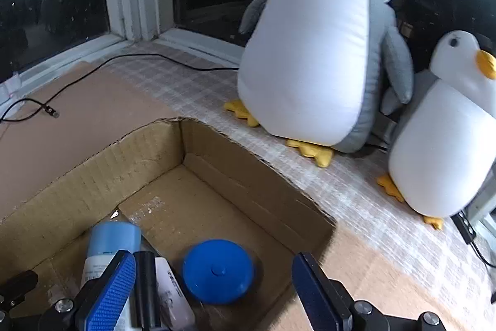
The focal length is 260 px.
The breadth of the blue round lid at (217,270) is about 50mm.
The cardboard box at (178,178) and the blue round lid at (217,270) sit about 105mm from each other.
